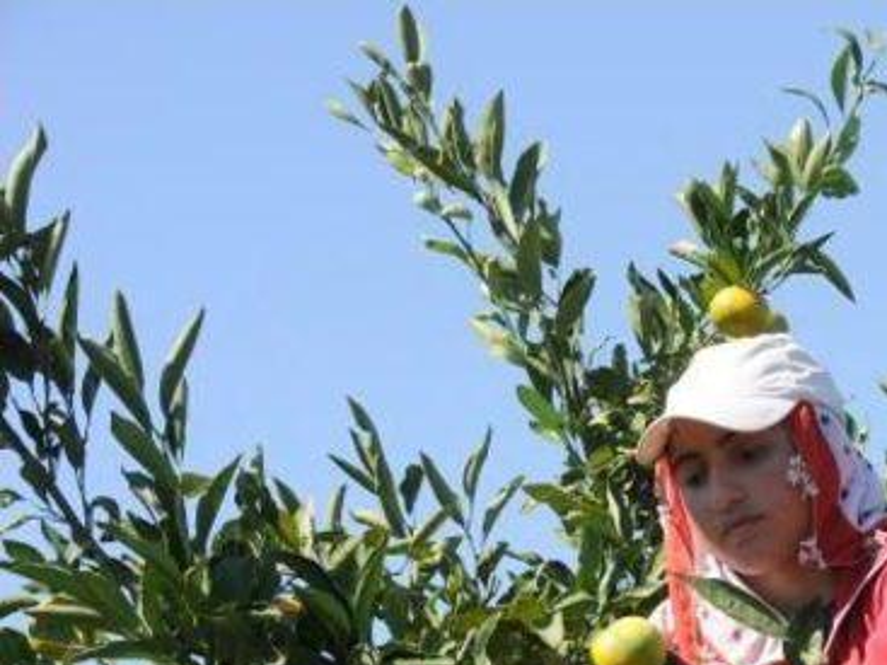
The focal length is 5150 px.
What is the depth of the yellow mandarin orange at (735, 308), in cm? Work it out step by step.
Endpoints: (706, 311), (770, 311)
Physical span ≈ 7.2 cm
Span in the image = 770 − 706 = 64 px
Depth = focal length × physical span / span in the image = 5150 × 7.2 / 64 = 579.4 cm
